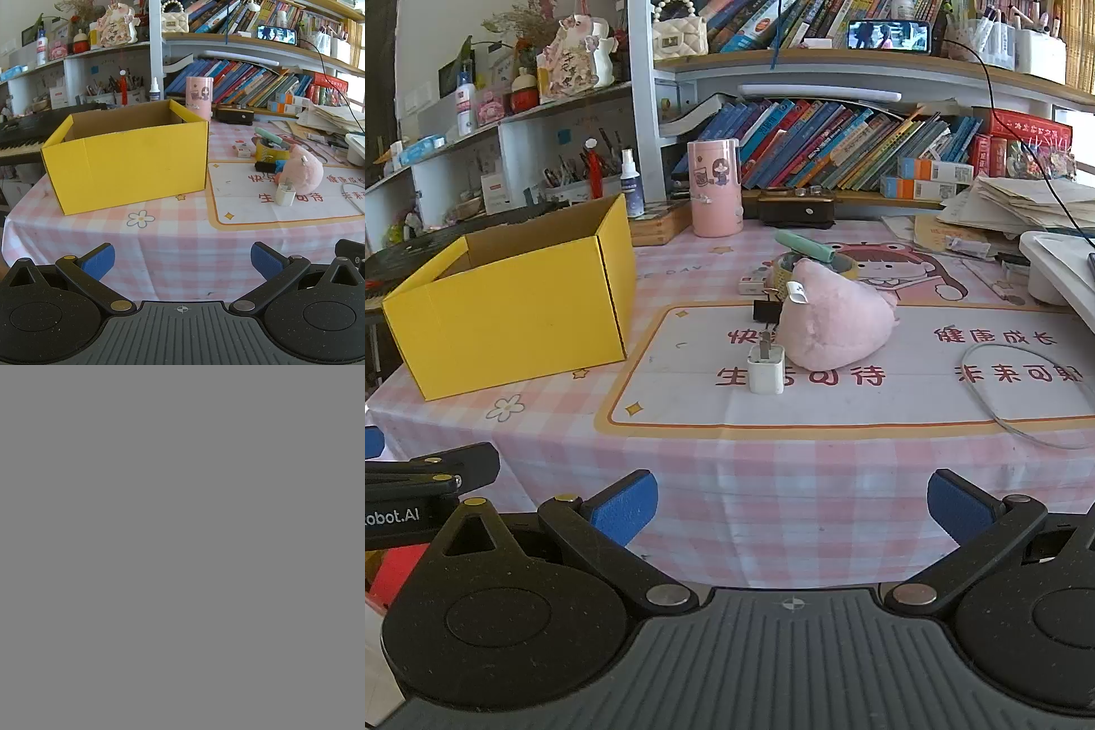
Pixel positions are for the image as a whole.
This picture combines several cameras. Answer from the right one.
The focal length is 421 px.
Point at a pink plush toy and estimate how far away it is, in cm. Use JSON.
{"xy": [834, 328], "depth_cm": 30.0}
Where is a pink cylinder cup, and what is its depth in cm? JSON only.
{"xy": [716, 188], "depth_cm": 60.3}
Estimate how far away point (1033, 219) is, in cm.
50.4
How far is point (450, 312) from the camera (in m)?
0.271
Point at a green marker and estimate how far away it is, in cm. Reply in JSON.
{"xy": [806, 244], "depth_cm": 43.2}
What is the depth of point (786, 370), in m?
0.339
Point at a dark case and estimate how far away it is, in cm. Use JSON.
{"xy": [797, 213], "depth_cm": 66.2}
